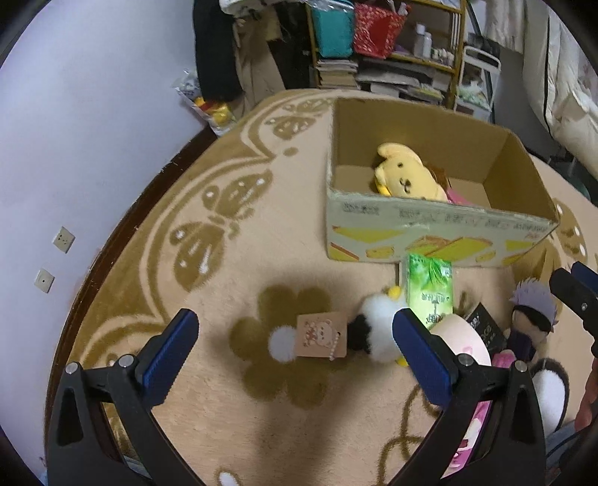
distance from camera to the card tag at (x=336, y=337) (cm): 18.3
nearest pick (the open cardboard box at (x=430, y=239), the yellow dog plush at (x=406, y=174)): open cardboard box
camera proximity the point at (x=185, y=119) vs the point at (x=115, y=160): point at (x=115, y=160)
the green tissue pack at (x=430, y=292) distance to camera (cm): 18.3
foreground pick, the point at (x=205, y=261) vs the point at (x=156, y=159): point at (x=205, y=261)
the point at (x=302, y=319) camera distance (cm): 21.2
